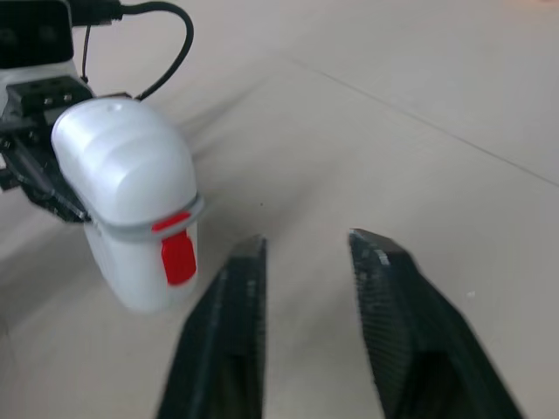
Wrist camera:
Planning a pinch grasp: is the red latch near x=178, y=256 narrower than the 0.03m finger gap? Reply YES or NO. YES
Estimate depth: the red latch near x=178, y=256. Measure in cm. Depth: 14.2cm.
